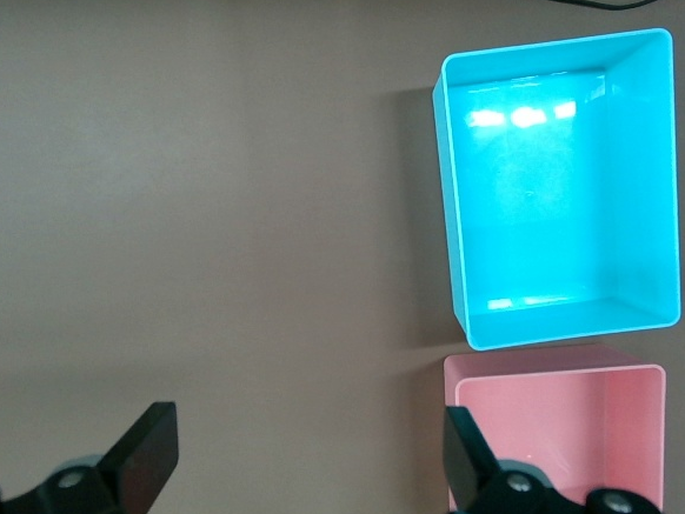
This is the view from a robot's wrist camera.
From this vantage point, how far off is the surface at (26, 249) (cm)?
about 59.1cm
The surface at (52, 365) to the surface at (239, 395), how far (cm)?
about 25.5cm
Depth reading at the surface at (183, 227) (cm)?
about 58.8cm
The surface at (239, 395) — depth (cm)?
about 61.9cm
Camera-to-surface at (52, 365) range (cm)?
about 61.2cm
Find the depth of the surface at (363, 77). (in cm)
about 56.4cm
